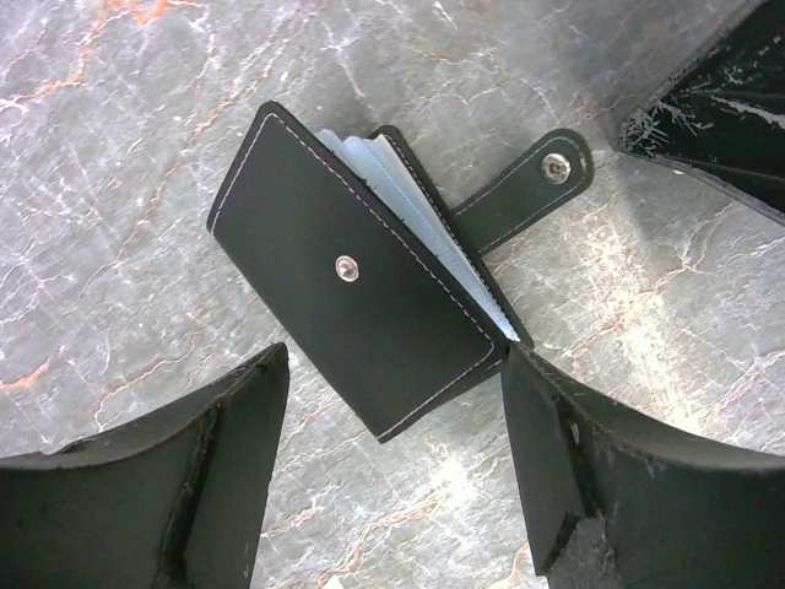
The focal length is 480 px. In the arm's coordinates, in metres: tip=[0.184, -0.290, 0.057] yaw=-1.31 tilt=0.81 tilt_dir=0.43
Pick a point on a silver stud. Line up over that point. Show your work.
Silver stud: at (348, 269)
Where the gripper would land: (395, 356)
Gap right in the image: about -0.014 m
Gap up in the image: about 0.028 m
Image right, in the arm's axes = (cos(yaw), sin(yaw)) = (cos(-1.31), sin(-1.31)) = (0.258, -0.966)
Image up, in the arm's axes = (-sin(yaw), cos(yaw)) = (0.966, 0.258)
Move = gap right * image right + gap up * image up = -0.014 * (0.258, -0.966) + 0.028 * (0.966, 0.258) = (0.023, 0.021) m
New position = tip + move = (0.184, -0.290) + (0.023, 0.021) = (0.207, -0.269) m
Length of the move = sqrt(0.023^2 + 0.021^2) = 0.031 m
Lined up before moving (within 0.02 m)? 0.031 >= 0.02, so no
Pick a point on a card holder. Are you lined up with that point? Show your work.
Card holder: at (356, 319)
Where the gripper would land: (395, 356)
Gap right in the image: about -0.014 m
Gap up in the image: about 0.011 m
Image right, in the arm's axes = (cos(yaw), sin(yaw)) = (cos(-1.31), sin(-1.31)) = (0.258, -0.966)
Image up, in the arm's axes = (-sin(yaw), cos(yaw)) = (0.966, 0.258)
Move = gap right * image right + gap up * image up = -0.014 * (0.258, -0.966) + 0.011 * (0.966, 0.258) = (0.007, 0.016) m
New position = tip + move = (0.184, -0.290) + (0.007, 0.016) = (0.191, -0.274) m
Length of the move = sqrt(0.007^2 + 0.016^2) = 0.017 m
Lined up (within 0.02 m)? 0.017 < 0.02, so yes
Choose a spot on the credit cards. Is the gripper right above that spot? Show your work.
Credit cards: at (423, 215)
Where the gripper would land: (395, 356)
Gap right in the image: about 0.006 m
Gap up in the image: about 0.046 m
Image right, in the arm's axes = (cos(yaw), sin(yaw)) = (cos(-1.31), sin(-1.31)) = (0.258, -0.966)
Image up, in the arm's axes = (-sin(yaw), cos(yaw)) = (0.966, 0.258)
Move = gap right * image right + gap up * image up = 0.006 * (0.258, -0.966) + 0.046 * (0.966, 0.258) = (0.046, 0.006) m
New position = tip + move = (0.184, -0.290) + (0.046, 0.006) = (0.230, -0.284) m
Length of the move = sqrt(0.046^2 + 0.006^2) = 0.046 m
Lined up (within 0.02 m)? 0.046 >= 0.02, so no
